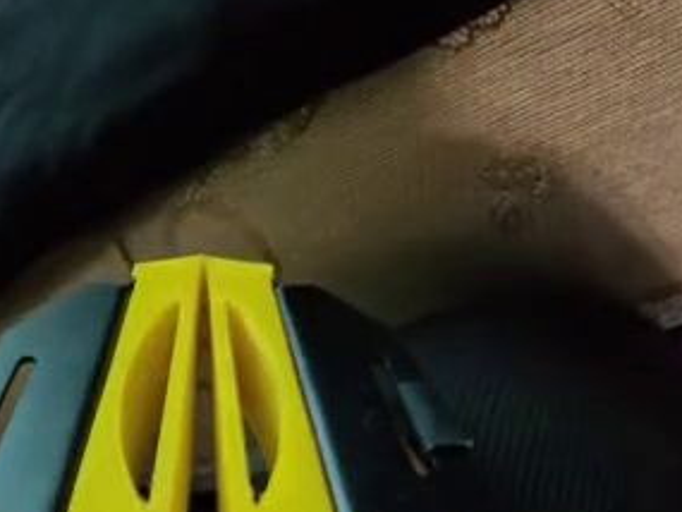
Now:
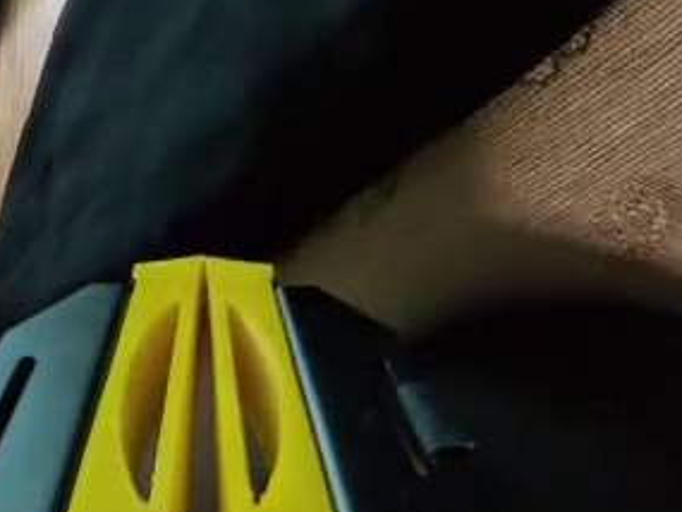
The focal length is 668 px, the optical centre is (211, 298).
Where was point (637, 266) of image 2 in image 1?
[515, 221]
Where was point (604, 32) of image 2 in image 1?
[519, 13]
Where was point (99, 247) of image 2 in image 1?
[18, 145]
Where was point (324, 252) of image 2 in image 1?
[236, 176]
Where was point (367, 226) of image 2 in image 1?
[278, 155]
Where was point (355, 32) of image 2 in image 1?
out of view
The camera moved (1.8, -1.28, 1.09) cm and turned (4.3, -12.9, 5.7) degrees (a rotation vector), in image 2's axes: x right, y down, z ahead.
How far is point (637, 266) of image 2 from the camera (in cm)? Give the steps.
Same point in image 1: (515, 221)
Lens distortion: too large to triangulate
Estimated depth ≈ 15.6 cm
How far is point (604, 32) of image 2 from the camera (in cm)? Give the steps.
Same point in image 1: (519, 13)
Lens distortion: too large to triangulate
Estimated depth ≈ 12.9 cm
